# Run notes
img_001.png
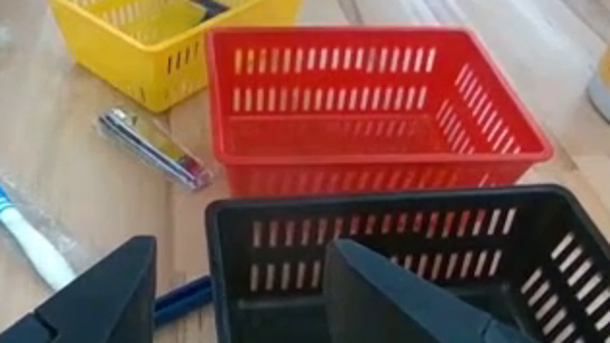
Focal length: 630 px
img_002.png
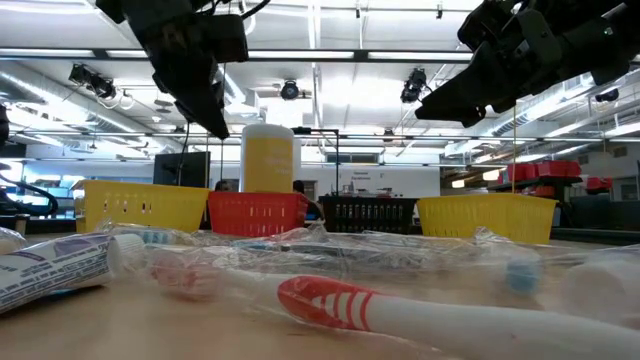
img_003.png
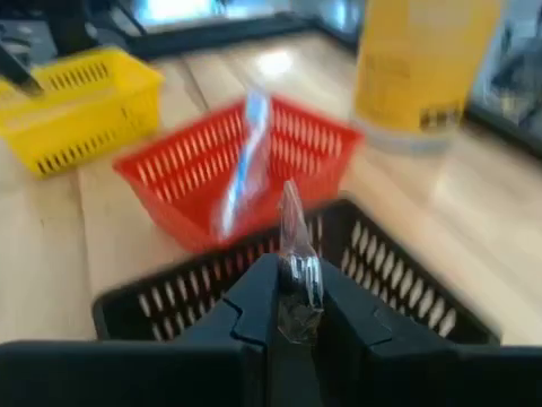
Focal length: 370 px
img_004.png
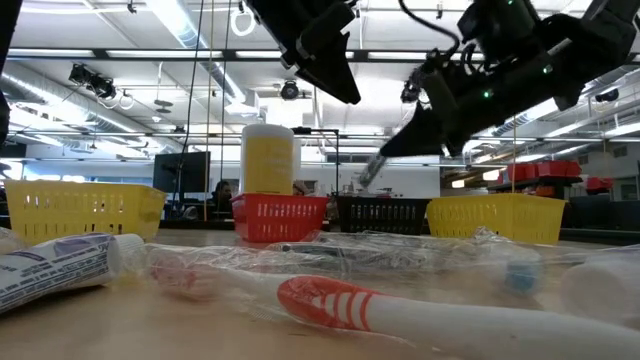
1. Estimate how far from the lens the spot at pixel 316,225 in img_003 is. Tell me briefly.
About 22.0 cm from the camera.
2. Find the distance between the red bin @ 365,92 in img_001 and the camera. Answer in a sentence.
It's roughly 38.3 cm from the lens.
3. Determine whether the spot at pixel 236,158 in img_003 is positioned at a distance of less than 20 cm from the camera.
No
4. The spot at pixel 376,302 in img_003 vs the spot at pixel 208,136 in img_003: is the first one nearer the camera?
Yes
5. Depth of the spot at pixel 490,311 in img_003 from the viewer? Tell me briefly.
About 23.2 cm.
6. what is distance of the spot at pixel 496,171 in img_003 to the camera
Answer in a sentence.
That's 33.7 cm.
